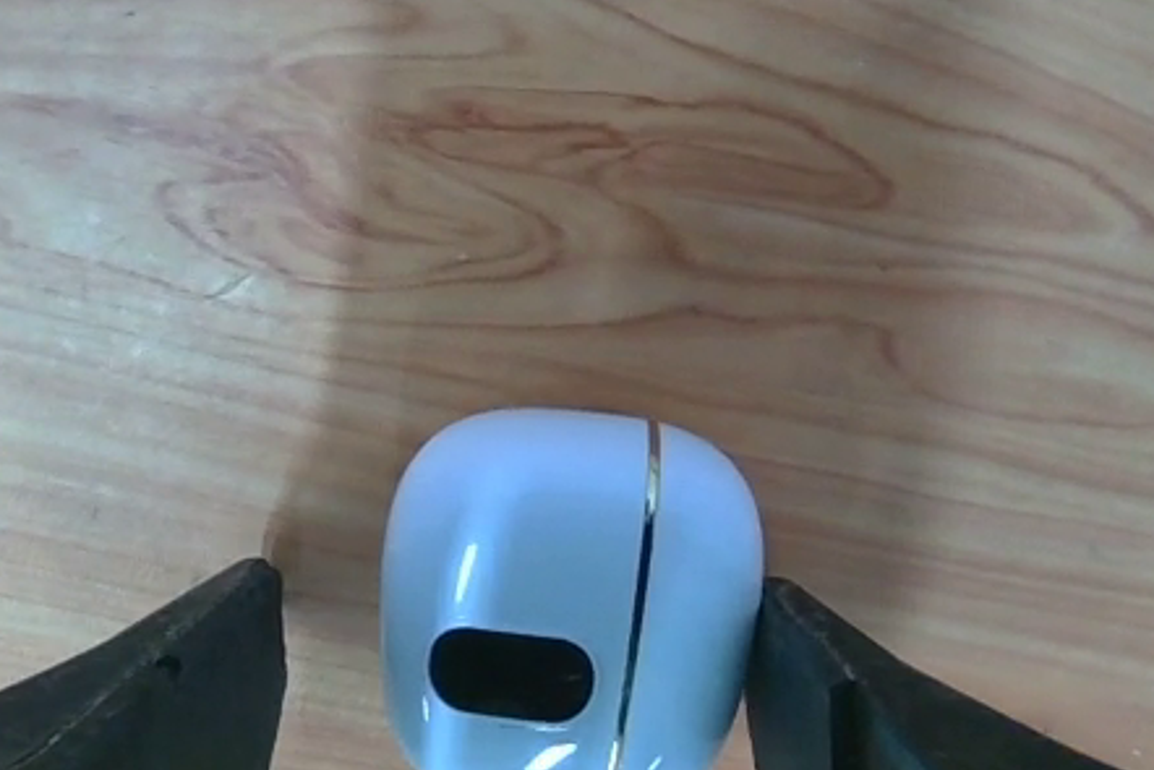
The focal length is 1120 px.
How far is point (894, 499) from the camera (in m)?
0.144
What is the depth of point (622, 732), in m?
0.133
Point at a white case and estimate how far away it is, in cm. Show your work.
Location: (570, 612)
Edge pixels: (381, 596), (755, 630)
Apparent span = √((755 − 381)² + (630 − 596)²) = 376 px
Actual span ≈ 4.5 cm
Distance from the camera = focal length × actual span ÷ apparent span = 1120 × 4.5 ÷ 376 = 13.4 cm
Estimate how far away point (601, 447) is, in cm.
12.8
